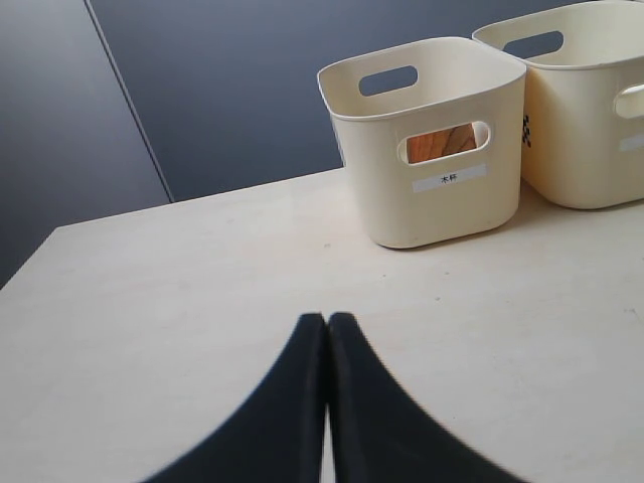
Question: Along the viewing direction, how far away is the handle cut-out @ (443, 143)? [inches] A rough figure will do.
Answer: It's 22 inches away.

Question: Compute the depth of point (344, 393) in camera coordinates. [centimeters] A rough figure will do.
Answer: Around 8 centimeters.

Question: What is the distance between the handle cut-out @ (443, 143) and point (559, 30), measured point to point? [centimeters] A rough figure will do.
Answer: 25 centimeters or so.

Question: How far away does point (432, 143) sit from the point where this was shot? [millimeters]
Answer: 572 millimeters, roughly.

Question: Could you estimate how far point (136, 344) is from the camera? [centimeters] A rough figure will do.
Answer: Estimated at 47 centimeters.

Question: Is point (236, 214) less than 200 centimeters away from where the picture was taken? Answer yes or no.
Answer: yes

